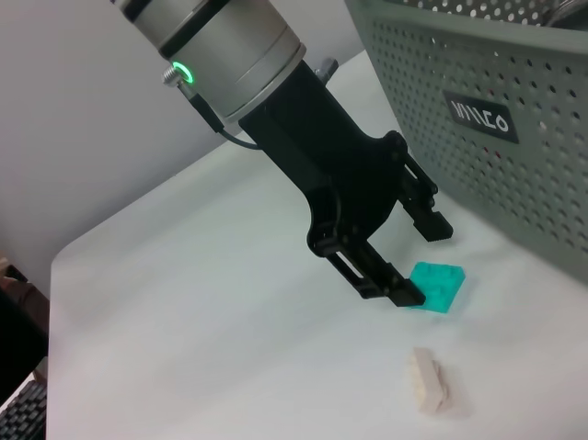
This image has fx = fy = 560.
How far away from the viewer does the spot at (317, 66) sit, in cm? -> About 73.8 cm
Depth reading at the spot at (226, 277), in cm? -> About 47.7 cm
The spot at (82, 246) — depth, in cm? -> About 66.7 cm
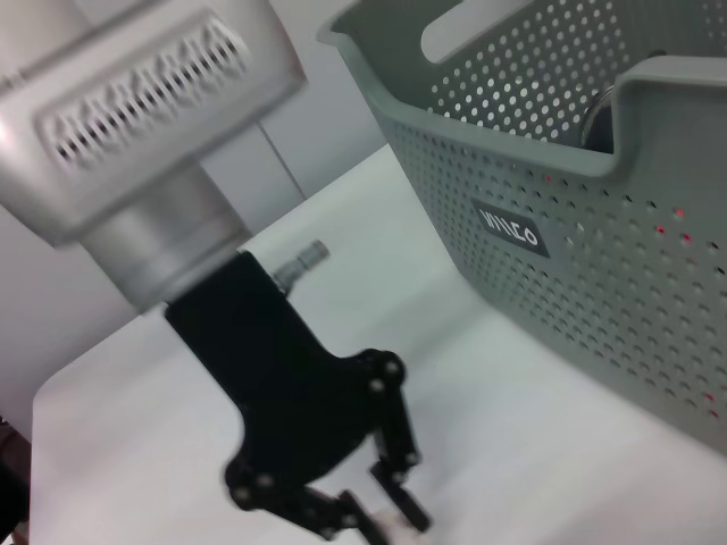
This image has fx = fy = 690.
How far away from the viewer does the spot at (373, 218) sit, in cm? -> About 63.5 cm
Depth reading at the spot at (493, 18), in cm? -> About 78.5 cm
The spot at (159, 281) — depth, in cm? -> About 25.4 cm
